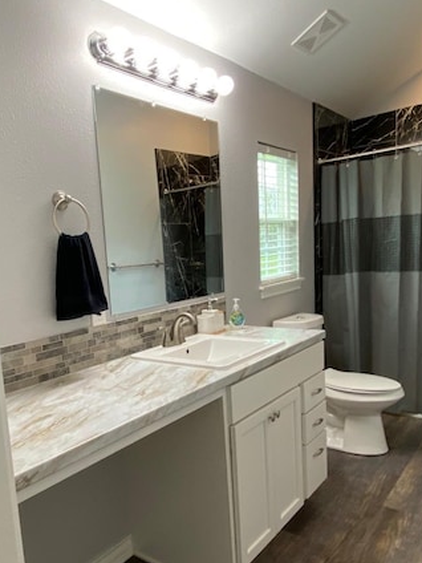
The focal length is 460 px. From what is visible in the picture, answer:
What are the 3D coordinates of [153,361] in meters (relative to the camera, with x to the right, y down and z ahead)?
(-0.24, 0.33, 1.82)

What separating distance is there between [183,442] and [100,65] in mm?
1461

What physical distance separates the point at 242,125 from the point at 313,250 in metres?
1.25

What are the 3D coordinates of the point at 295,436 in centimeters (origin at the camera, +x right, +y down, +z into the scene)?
(35, 68, 205)

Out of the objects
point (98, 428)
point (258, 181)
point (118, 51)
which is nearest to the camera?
point (98, 428)

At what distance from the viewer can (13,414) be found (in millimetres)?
1261

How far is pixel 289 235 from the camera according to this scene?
3235 mm

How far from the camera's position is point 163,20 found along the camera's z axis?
6.73ft

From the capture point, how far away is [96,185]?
1792 mm

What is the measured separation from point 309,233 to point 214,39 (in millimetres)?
1578

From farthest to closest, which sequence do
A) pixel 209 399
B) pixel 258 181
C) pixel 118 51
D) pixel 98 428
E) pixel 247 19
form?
pixel 258 181, pixel 247 19, pixel 118 51, pixel 209 399, pixel 98 428

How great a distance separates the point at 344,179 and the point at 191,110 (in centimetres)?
156

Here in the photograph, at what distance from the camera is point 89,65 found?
1.77m

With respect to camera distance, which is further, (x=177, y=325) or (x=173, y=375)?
(x=177, y=325)

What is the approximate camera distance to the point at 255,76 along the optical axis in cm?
277

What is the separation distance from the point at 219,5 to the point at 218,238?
1.00m

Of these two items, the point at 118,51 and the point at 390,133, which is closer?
the point at 118,51

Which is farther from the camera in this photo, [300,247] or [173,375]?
[300,247]

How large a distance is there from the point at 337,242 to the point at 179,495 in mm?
2341

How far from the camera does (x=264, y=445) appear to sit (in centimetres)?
181

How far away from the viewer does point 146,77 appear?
1999mm

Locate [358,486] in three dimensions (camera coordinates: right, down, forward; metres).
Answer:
(0.74, 1.06, 2.43)

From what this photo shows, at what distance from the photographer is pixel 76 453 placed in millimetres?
1037
